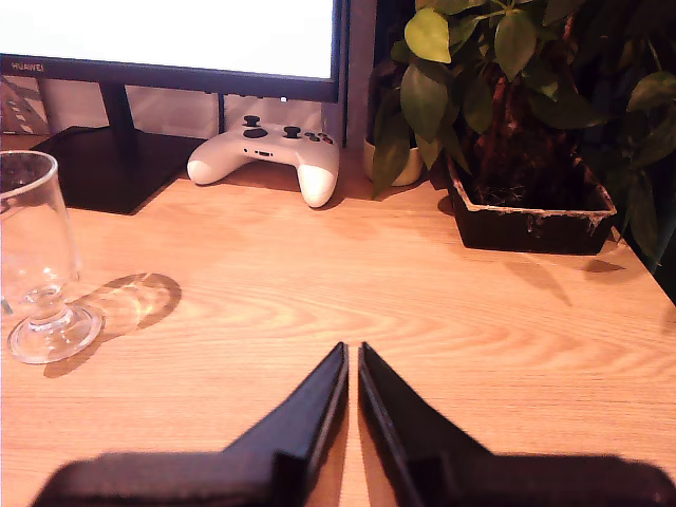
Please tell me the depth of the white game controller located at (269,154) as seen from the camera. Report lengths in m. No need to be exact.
0.49

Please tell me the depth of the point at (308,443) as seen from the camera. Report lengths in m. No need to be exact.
0.08

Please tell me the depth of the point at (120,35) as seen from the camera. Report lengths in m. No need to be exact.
0.40

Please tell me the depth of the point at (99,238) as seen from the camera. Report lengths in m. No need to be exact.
0.41

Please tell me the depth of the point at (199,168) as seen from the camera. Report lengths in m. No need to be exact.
0.49

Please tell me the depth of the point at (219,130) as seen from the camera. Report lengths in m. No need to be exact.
0.60

